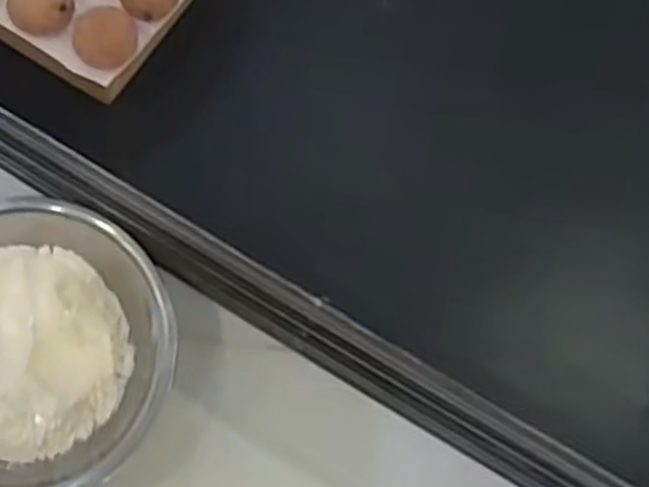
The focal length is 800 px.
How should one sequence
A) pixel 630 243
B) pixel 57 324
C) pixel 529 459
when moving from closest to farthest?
1. pixel 529 459
2. pixel 57 324
3. pixel 630 243

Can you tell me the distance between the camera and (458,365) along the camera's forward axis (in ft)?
1.97

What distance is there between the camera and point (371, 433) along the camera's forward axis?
523mm

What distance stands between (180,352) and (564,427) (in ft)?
0.83

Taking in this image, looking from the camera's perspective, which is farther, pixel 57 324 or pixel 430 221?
pixel 430 221

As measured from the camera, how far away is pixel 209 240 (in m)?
0.43

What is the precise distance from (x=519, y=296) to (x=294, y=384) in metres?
0.18

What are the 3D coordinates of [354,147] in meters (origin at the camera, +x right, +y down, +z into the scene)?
(0.019, -0.072, 0.620)

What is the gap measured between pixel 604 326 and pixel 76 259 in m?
0.35

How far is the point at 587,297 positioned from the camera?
58.3cm

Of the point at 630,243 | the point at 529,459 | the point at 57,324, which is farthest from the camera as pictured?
the point at 630,243

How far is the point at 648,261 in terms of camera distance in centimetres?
57.0

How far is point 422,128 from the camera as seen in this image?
61.9 centimetres

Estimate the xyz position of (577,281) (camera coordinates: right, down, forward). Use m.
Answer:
(0.164, 0.025, 0.588)

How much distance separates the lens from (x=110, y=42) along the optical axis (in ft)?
1.51

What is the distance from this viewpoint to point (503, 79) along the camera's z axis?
1.998 ft

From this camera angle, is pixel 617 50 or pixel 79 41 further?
pixel 617 50

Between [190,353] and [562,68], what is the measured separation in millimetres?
321

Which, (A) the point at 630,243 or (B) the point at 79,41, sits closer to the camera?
(B) the point at 79,41

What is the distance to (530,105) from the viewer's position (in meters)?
0.61

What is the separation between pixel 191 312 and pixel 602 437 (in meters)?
0.27

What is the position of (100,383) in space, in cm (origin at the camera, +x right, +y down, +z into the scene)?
(-14.2, 8.9, 49.4)

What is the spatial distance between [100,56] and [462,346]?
1.059ft
